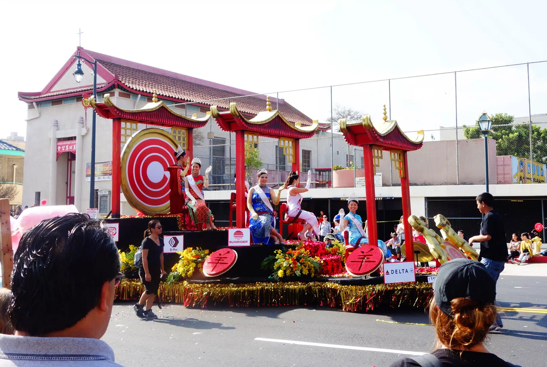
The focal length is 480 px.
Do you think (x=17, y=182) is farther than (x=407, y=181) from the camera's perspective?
Yes

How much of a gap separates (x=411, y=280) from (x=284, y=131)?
4.74 meters

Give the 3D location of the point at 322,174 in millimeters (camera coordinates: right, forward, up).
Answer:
(2650, 25672, 481)

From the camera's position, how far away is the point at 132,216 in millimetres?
10969

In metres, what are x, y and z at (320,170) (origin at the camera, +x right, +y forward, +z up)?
(2.50, 25.39, 0.70)

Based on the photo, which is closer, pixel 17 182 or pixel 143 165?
pixel 143 165

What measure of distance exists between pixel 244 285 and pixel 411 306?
2.94 m

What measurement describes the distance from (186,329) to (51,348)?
20.0ft

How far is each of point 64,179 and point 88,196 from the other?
3286mm

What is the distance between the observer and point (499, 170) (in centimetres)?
1856

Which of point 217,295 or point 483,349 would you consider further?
point 217,295

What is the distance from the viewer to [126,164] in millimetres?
10742

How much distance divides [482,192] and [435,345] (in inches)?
716

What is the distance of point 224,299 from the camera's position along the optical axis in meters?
8.75

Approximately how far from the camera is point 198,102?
24.1 meters

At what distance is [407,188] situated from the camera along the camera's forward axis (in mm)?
9641

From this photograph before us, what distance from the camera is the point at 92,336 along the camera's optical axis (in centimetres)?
142

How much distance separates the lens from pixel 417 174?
801 inches

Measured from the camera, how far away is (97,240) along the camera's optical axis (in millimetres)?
1413

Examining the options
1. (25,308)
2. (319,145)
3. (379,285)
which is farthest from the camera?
(319,145)

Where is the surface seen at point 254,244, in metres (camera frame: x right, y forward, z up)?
(-0.38, 9.58, -1.23)

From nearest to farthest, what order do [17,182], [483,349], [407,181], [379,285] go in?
[483,349], [379,285], [407,181], [17,182]

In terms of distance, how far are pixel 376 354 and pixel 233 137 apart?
77.5 feet
